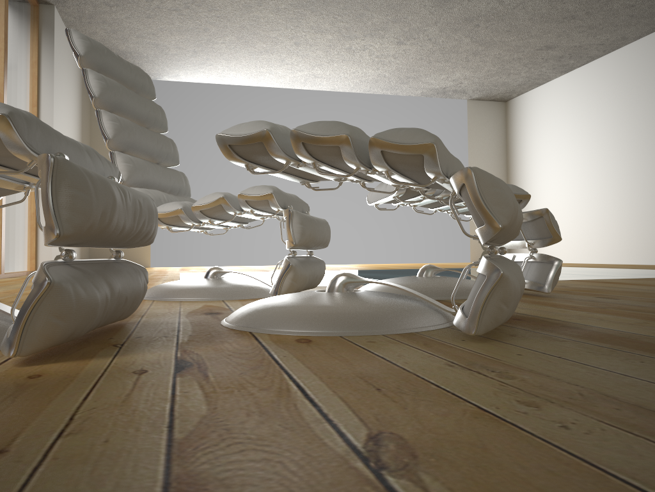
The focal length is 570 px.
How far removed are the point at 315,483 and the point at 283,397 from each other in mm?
234

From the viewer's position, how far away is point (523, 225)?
202cm

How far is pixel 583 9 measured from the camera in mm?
5409

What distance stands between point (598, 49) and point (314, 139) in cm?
650

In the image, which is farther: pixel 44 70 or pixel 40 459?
pixel 44 70

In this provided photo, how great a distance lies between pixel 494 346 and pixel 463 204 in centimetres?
114

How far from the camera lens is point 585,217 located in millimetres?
6992

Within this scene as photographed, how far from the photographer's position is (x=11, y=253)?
4400 millimetres

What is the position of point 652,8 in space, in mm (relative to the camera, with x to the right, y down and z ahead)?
(3090, -2094, 5397)

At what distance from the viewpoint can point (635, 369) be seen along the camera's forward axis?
73 cm

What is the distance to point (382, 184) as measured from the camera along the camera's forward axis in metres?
2.19

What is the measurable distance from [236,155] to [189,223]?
2.88 feet

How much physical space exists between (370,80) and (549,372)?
7.16 metres

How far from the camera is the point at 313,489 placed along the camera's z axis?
0.37m

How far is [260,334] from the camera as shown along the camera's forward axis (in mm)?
1089

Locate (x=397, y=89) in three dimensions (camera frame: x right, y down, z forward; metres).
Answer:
(0.98, -1.96, 7.97)

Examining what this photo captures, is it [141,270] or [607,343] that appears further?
[141,270]

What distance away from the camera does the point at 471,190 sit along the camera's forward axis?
38.0 inches

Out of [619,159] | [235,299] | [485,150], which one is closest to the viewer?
[235,299]

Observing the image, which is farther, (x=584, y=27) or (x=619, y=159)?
(x=619, y=159)

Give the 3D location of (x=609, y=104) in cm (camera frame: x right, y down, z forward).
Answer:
(328, -144, 660)

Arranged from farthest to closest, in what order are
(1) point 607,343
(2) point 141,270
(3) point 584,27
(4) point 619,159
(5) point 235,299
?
(4) point 619,159 > (3) point 584,27 > (5) point 235,299 > (2) point 141,270 > (1) point 607,343

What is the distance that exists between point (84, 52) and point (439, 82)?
20.6 ft
